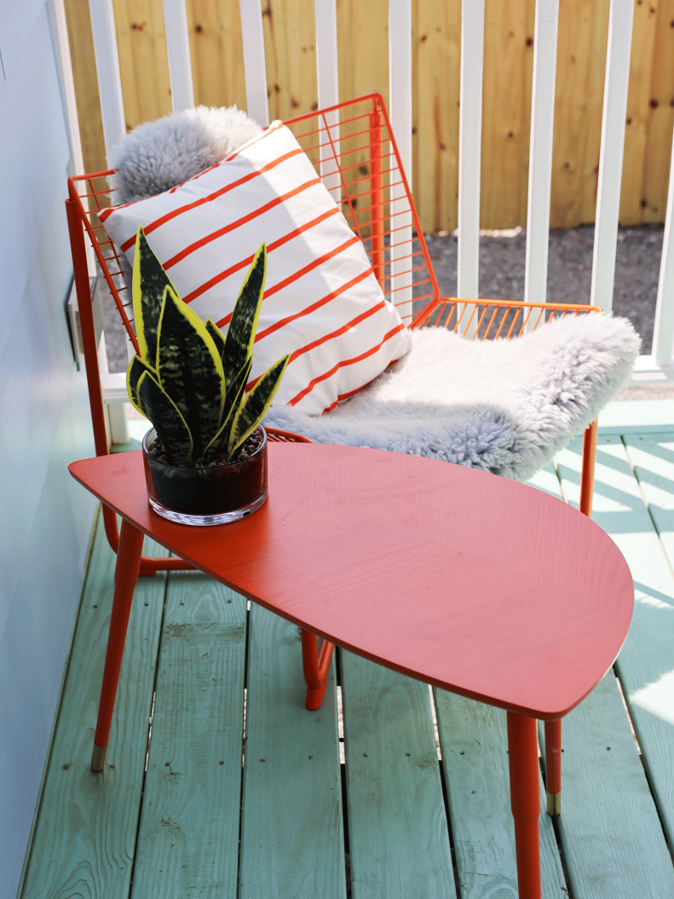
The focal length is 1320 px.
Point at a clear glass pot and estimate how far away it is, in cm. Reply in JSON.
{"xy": [207, 486], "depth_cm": 154.0}
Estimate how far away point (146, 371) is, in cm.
149.4
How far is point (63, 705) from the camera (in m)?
2.011
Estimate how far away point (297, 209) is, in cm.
212.0
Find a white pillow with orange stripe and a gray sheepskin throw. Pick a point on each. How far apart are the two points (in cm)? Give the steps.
White pillow with orange stripe: at (297, 271), depth ≈ 209.7 cm
Gray sheepskin throw: at (483, 396), depth ≈ 201.3 cm
Offset across the image ≈ 35.2 cm
Depth offset = 209.7 − 201.3 = 8.4 cm
Straight-line distance = √(offset across the image² + depth offset²) = √(35.2² + 8.4²) = 36.2 cm
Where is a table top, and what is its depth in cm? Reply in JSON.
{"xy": [415, 569], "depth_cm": 149.4}
